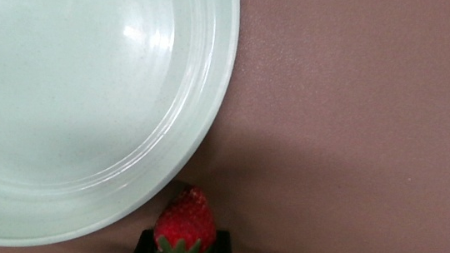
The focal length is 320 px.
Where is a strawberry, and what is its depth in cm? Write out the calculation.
Pixel: (183, 229)
Opposite edges: (153, 228), (215, 228)
Size in pixels = 215 − 153 = 62 px
Real size ≈ 2.7 cm
Distance = focal length × real size / size in pixels = 320 × 2.7 / 62 = 13.9 cm
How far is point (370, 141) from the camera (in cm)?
15.2
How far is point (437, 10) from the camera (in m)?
0.15
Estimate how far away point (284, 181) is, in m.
0.15
